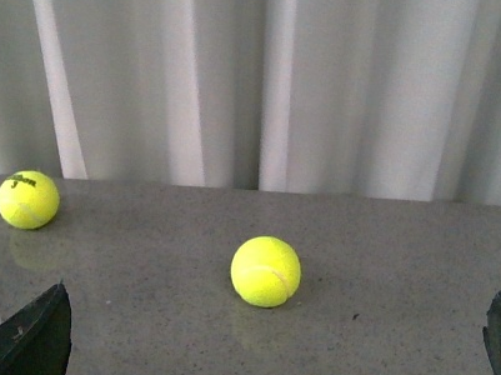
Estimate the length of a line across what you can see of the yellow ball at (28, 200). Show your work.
True size ≈ 6.8 cm
Edge pixels: (28, 171), (28, 229)
Size in pixels = 229 − 171 = 58 px
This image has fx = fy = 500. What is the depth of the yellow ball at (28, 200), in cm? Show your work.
Distance from the camera = focal length × true size / size in pixels = 500 × 6.8 / 58 = 58.6 cm
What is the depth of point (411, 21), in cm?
56.2
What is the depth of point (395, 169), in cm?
66.0
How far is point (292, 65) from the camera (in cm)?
58.0
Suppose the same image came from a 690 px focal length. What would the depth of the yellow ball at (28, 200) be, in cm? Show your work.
Distance from the camera = focal length × true size / size in pixels = 690 × 6.8 / 58 = 80.9 cm
